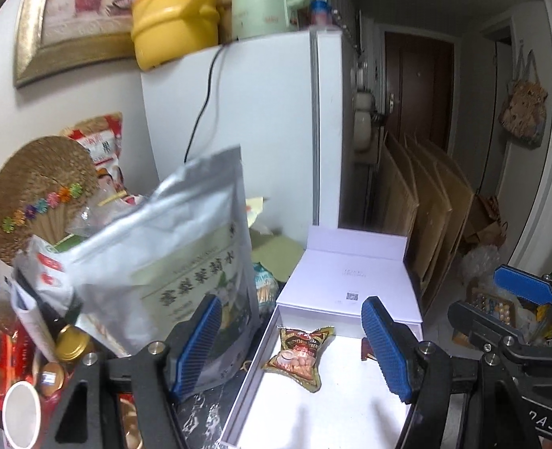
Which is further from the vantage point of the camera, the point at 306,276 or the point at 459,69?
the point at 459,69

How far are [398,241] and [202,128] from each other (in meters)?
0.500

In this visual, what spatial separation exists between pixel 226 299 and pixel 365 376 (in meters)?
0.225

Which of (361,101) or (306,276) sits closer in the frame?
(306,276)

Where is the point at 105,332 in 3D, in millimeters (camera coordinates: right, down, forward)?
(-154, 94, 164)

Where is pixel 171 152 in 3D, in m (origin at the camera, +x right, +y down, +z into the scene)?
(-0.273, -0.188, 0.575)

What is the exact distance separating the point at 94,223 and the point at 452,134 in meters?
3.428

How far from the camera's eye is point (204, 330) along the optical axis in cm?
9.2

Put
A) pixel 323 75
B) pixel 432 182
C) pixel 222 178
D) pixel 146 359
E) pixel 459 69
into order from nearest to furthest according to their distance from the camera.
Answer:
pixel 146 359 < pixel 222 178 < pixel 323 75 < pixel 432 182 < pixel 459 69

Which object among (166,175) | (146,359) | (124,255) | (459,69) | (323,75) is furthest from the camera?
(459,69)

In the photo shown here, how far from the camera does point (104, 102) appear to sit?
0.459 metres

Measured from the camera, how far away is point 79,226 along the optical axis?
318mm

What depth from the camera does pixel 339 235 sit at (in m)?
0.514

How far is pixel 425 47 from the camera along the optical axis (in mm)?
1976

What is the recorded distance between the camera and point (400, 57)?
2.207 metres

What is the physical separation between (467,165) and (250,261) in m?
2.947

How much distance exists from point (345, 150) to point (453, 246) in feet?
1.409

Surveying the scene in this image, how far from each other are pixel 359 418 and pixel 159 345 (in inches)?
11.61

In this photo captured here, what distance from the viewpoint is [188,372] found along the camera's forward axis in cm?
7.1

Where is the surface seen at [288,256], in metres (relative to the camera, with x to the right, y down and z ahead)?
(0.025, 0.065, 0.496)

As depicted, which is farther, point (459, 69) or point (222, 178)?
point (459, 69)

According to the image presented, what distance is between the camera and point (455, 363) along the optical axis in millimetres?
61

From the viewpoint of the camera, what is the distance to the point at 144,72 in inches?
18.78
